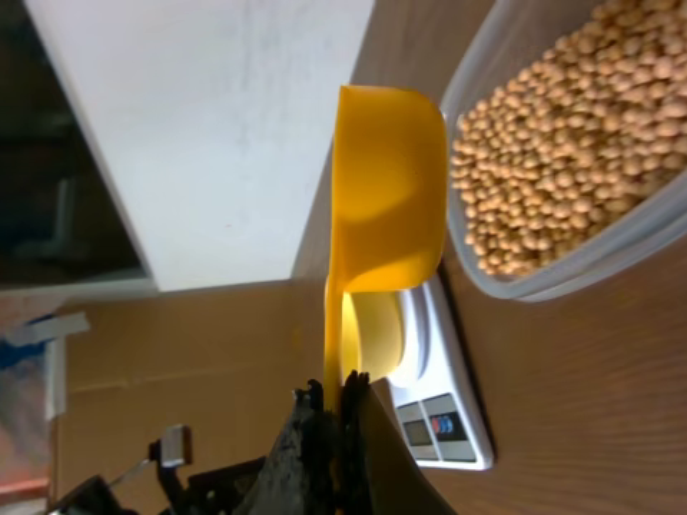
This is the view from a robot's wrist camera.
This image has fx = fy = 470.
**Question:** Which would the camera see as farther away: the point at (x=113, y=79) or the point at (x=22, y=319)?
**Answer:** I think the point at (x=22, y=319).

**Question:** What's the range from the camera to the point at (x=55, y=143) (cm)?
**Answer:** Approximately 126.3 cm.

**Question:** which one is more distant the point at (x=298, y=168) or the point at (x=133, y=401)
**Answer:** The point at (x=133, y=401) lies farther out.

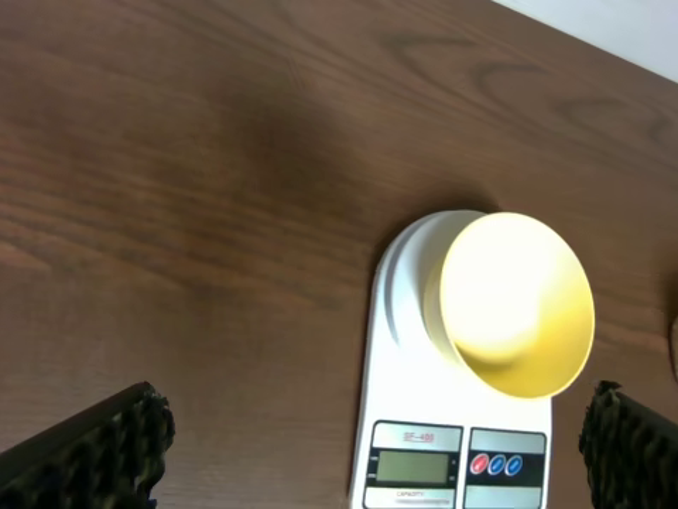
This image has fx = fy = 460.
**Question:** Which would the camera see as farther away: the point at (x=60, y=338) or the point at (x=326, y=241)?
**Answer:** I think the point at (x=326, y=241).

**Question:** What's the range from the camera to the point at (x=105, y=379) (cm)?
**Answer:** Approximately 27.6 cm.

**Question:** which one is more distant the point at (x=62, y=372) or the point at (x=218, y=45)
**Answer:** The point at (x=218, y=45) lies farther out.

